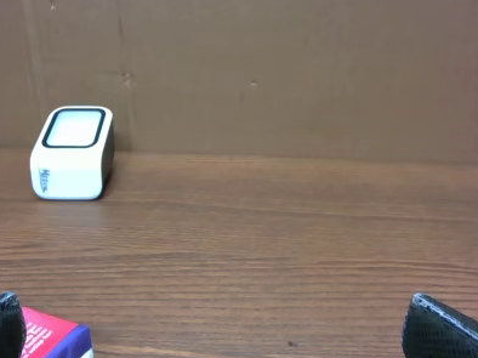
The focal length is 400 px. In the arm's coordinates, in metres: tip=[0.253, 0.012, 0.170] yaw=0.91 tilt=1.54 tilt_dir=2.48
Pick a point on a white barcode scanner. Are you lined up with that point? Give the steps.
White barcode scanner: pixel (73, 153)
Where the gripper would land if lowered straight down: below the picture
Offset right in the picture ≈ -0.173 m
Offset up in the picture ≈ 0.379 m
Picture right, in the arm's axes = (cos(yaw), sin(yaw)) = (cos(0.91), sin(0.91)) = (0.614, 0.790)
Picture up, in the arm's axes = (-sin(yaw), cos(yaw)) = (-0.790, 0.614)
Move = offset right * picture right + offset up * picture up = -0.173 * (0.614, 0.790) + 0.379 * (-0.790, 0.614) = (-0.406, 0.096) m
Goal = tip + move = (0.253, 0.012) + (-0.406, 0.096) = (-0.153, 0.108) m
Distance to move = sqrt((-0.406)^2 + 0.096^2) = 0.417 m
Lined up (within 0.02 m)? 0.417 >= 0.02, so no
